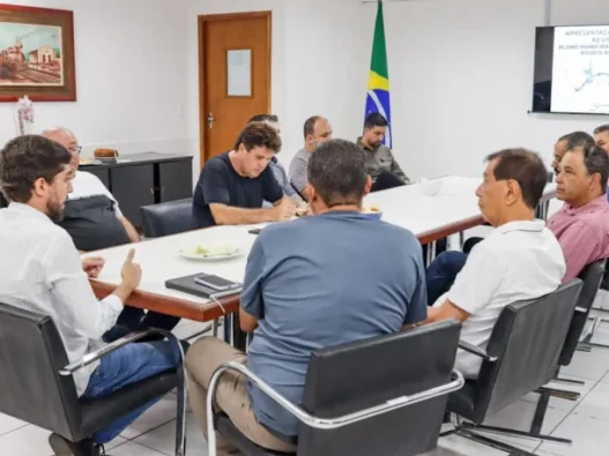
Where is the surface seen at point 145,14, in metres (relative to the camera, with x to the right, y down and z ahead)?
(-1.54, -2.07, 7.29)

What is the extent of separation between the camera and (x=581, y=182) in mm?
3245

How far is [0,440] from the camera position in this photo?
288 centimetres

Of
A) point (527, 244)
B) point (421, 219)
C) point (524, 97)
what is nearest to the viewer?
point (527, 244)

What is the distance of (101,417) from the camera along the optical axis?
2.14 meters

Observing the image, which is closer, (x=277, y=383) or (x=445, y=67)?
(x=277, y=383)

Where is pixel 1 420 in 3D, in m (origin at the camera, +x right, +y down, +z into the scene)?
(-1.23, 0.78, 3.05)

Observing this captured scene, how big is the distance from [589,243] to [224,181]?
1.72m

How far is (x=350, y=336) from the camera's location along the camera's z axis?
1.89 metres

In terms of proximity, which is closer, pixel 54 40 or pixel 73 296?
pixel 73 296

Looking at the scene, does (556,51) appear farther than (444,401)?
Yes

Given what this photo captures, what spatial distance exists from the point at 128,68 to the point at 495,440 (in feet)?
17.9

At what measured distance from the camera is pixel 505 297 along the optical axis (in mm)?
2345

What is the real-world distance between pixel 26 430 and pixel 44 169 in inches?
50.8

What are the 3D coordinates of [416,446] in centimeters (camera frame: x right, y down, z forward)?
(30, 59, 202)

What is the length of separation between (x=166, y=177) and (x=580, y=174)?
14.8 feet

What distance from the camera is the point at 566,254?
9.78 feet

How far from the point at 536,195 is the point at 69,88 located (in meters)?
5.11

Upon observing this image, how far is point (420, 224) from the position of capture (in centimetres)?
357

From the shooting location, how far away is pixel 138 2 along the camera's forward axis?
7.17 m

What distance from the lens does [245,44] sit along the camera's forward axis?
300 inches

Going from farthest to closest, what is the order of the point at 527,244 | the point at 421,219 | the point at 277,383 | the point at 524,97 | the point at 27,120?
the point at 524,97, the point at 27,120, the point at 421,219, the point at 527,244, the point at 277,383

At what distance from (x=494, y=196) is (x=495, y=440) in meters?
0.99
